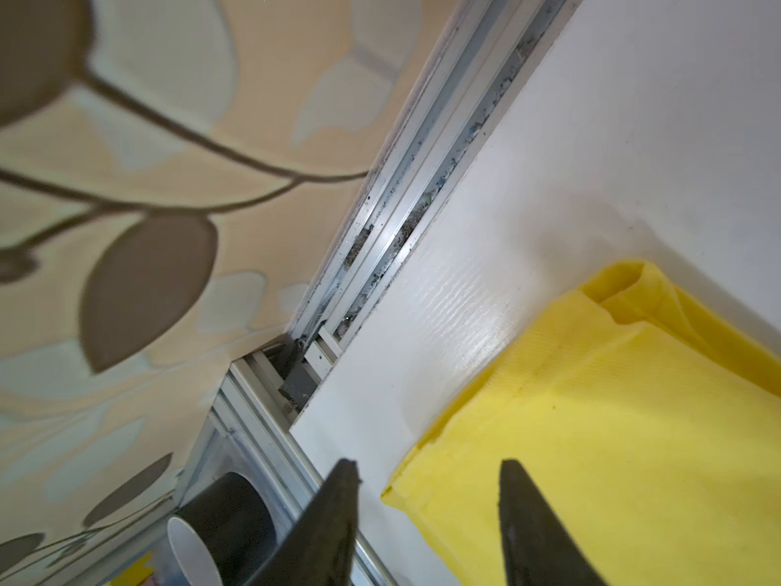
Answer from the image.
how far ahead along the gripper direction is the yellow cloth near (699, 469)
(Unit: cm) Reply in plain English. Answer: The forward distance from the fingertips along the tool axis to the yellow cloth near (699, 469) is 2.3 centimeters.
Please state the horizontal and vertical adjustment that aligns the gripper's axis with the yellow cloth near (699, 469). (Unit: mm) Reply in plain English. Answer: To line the gripper up with the yellow cloth near (699, 469) in its own frame, it should move 107 millimeters to the right and 27 millimeters down.
